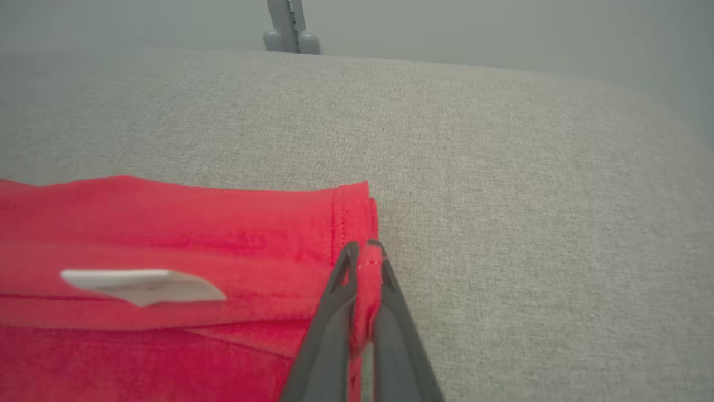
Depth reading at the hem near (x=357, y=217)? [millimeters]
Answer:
About 126 millimetres
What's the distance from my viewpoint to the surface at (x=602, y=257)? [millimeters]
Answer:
About 148 millimetres
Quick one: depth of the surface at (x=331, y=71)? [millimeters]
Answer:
About 243 millimetres
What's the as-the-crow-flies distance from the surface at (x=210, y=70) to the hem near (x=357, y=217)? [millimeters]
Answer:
About 217 millimetres
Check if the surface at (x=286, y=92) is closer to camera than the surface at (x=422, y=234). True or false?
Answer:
False
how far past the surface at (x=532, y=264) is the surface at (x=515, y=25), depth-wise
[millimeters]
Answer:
About 294 millimetres
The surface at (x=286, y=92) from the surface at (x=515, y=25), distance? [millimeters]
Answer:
About 444 millimetres
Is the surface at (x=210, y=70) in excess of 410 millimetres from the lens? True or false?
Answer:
False
